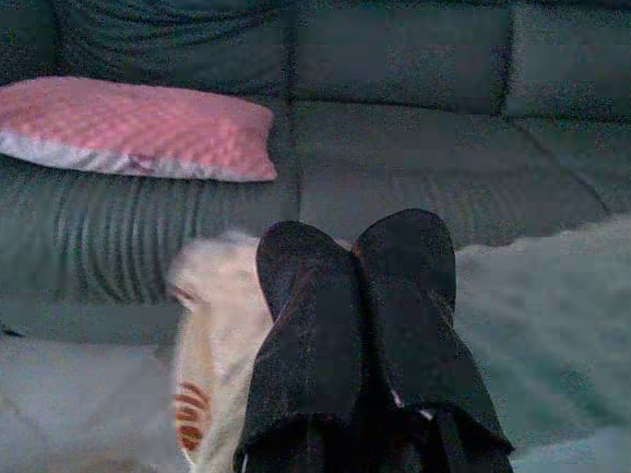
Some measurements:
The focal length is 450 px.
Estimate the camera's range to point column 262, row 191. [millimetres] Looks like 671 millimetres.
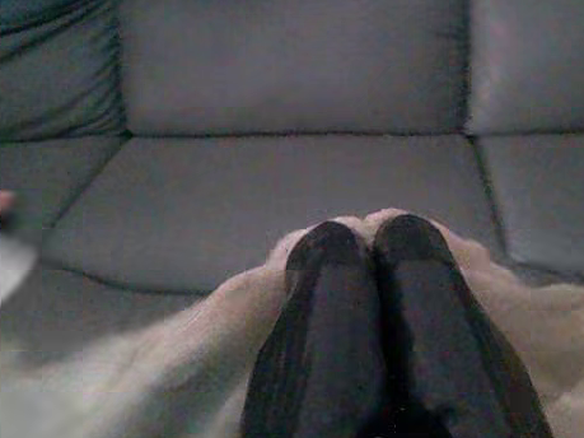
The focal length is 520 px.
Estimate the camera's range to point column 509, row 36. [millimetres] Looks like 669 millimetres.
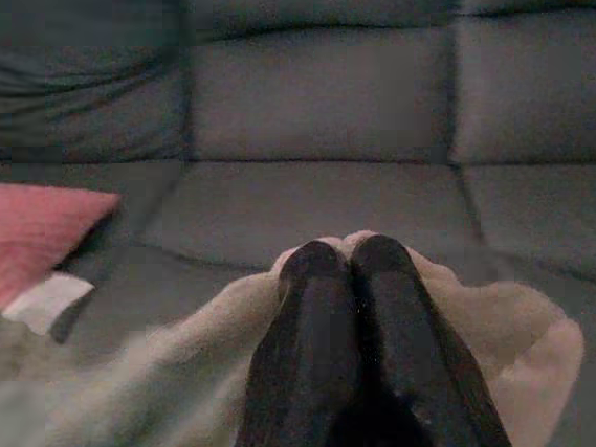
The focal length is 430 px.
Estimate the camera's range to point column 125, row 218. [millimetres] Looks like 715 millimetres.
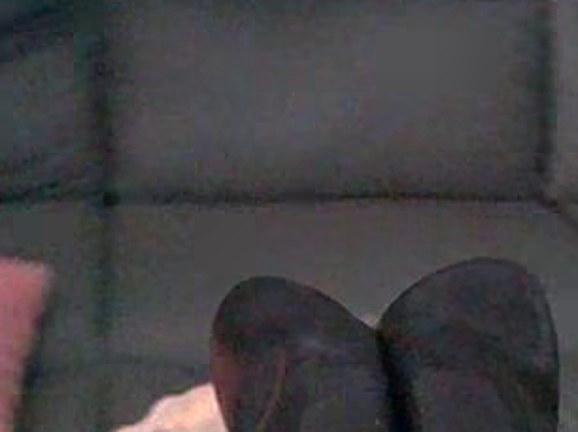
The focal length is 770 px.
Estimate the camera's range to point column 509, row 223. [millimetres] Looks like 866 millimetres.
